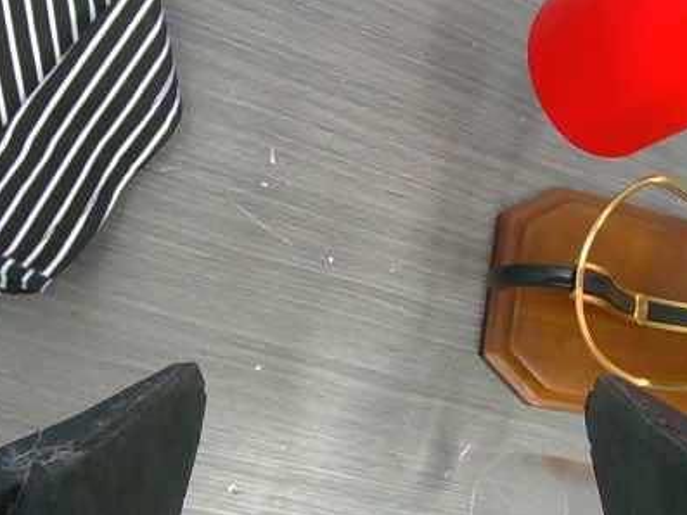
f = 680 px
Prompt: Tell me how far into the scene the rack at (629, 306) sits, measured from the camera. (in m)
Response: 0.379 meters.

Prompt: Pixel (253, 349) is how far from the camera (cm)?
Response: 37.2 centimeters.

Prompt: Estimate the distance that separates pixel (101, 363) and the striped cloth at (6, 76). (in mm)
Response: 146 millimeters.

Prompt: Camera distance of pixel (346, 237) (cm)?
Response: 39.3 centimeters.

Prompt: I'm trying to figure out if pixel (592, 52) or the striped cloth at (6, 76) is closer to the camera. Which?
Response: Pixel (592, 52).

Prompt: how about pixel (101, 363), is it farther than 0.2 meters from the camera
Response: Yes.

